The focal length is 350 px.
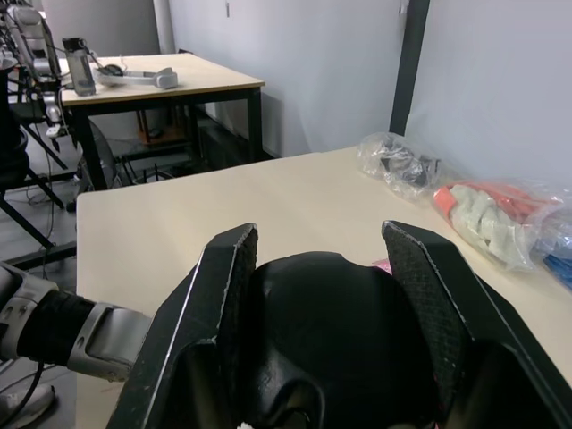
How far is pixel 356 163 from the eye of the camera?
914 mm

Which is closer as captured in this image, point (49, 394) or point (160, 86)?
point (49, 394)

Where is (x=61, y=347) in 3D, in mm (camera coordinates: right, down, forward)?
(-195, 117, 300)

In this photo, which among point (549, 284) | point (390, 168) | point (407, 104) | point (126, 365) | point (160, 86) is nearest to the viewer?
point (126, 365)

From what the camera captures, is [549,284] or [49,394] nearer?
[549,284]

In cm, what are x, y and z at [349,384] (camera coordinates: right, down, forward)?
(1.1, 3.1, 6.3)

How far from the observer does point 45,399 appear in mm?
1005

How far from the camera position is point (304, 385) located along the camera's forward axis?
0.062m

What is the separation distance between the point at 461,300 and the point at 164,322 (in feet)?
0.171

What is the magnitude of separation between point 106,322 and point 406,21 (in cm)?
109.0

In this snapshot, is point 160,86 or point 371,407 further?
point 160,86

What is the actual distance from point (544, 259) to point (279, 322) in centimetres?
61.8

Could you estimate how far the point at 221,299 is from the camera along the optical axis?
6.3 centimetres

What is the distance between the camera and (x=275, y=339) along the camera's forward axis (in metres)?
0.069

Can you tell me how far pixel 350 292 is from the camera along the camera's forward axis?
0.258ft

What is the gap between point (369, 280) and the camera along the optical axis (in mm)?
84

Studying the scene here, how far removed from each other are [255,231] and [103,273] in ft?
1.698

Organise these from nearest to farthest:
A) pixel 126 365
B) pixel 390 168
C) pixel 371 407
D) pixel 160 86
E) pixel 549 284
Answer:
pixel 371 407 → pixel 126 365 → pixel 549 284 → pixel 390 168 → pixel 160 86

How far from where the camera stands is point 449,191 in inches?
26.39

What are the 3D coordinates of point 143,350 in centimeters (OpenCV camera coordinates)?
(-2.4, 2.3, 5.7)

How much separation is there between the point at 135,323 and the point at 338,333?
315 mm

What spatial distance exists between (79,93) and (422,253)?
1488mm

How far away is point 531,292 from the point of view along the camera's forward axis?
50.6cm
